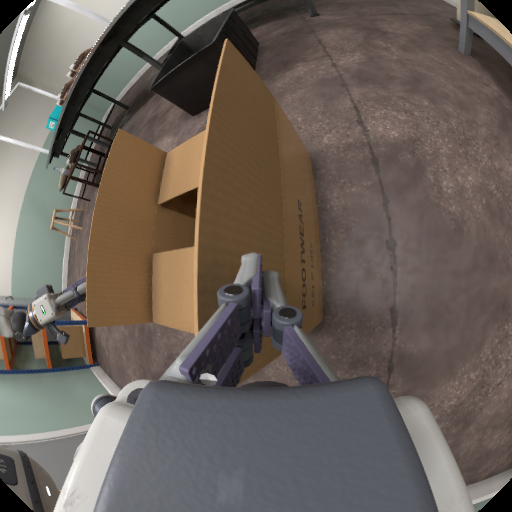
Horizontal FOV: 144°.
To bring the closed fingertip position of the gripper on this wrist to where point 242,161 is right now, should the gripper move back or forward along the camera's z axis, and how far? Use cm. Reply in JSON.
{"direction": "forward", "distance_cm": 6.9}

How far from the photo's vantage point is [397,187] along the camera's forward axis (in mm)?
405

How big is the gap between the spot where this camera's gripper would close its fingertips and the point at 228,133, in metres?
0.16

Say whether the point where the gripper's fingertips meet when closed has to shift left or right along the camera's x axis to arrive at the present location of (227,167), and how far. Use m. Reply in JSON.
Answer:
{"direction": "left", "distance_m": 0.030}

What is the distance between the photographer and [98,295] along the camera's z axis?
32.0 cm

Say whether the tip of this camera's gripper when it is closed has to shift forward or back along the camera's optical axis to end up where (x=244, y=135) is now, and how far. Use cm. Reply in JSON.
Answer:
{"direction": "forward", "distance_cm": 7.7}

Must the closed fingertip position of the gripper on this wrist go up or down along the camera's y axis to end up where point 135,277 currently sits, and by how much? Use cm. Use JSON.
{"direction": "down", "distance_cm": 2.4}

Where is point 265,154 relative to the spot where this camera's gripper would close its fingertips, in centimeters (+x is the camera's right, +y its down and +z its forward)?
(0.9, -16.2, 12.3)

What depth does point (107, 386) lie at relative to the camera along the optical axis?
1.01 m

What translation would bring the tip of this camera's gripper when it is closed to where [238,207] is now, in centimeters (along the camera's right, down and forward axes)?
(-2.0, -6.9, 5.6)

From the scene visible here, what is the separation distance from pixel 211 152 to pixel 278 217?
13.7 cm

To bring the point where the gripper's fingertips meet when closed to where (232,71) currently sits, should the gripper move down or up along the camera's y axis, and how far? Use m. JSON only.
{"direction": "up", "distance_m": 0.272}

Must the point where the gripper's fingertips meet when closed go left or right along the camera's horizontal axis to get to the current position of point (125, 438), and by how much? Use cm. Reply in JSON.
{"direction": "left", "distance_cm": 1.7}

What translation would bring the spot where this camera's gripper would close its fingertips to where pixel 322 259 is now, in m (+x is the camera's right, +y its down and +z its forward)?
(0.162, -0.015, 0.360)

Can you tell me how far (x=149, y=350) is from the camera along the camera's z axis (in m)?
0.83

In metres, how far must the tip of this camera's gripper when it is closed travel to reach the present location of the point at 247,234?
0.08

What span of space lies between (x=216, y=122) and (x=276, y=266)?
176mm

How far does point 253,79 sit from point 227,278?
12.68 inches

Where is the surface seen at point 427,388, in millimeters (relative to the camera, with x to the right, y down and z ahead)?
(422, 326, 298)

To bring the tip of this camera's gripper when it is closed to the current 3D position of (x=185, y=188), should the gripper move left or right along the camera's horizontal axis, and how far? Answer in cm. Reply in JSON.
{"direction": "left", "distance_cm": 15.9}
